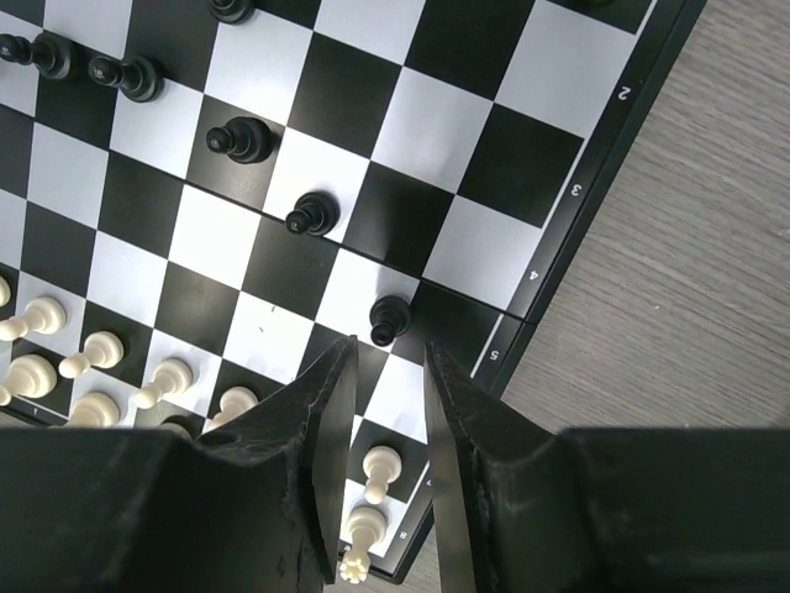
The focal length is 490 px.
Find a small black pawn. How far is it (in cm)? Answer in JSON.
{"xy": [314, 216], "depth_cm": 16.0}
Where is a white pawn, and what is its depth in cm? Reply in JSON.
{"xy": [103, 351], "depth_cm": 19.6}
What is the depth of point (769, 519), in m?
0.030
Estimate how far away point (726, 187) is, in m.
0.163
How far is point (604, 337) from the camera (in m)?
0.186
